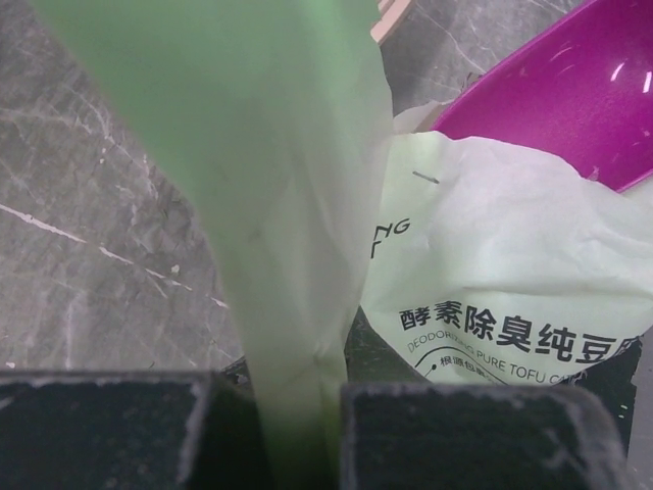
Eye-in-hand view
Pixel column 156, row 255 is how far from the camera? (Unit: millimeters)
362 mm.

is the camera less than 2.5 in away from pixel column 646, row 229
No.

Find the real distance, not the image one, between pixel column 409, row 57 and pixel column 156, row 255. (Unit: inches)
12.3 in.

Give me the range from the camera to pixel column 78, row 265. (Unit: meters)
0.357 m.

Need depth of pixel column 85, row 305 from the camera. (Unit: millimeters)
346 mm.

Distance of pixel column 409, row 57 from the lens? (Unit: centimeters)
45.0 cm.

